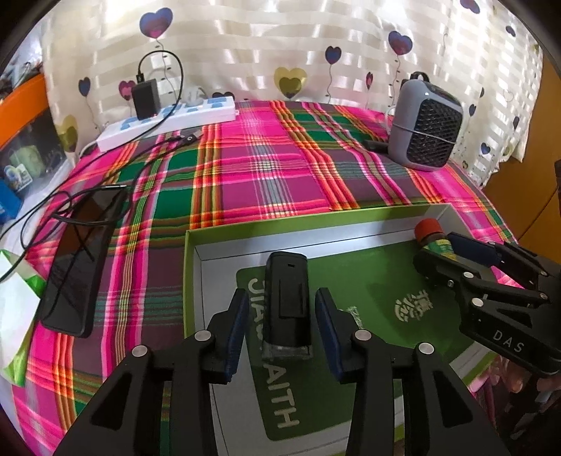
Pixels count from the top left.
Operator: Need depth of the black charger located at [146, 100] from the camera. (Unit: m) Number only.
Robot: 0.244
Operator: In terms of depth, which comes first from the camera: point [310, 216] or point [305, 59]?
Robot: point [310, 216]
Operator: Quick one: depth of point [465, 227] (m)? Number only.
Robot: 0.150
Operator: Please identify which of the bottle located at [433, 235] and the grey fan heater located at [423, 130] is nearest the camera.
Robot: bottle
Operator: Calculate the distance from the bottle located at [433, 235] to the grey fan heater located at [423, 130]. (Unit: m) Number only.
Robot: 0.158
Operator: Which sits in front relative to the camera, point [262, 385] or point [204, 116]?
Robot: point [262, 385]
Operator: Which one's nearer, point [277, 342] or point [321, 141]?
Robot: point [277, 342]
